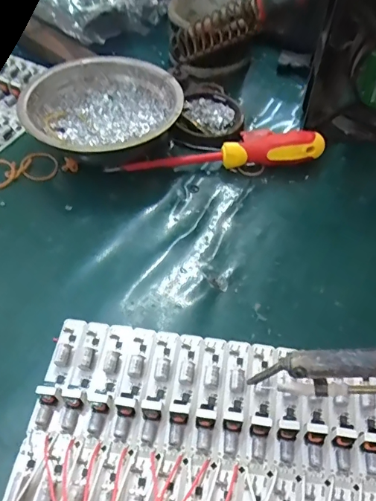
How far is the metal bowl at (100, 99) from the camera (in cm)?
37.1
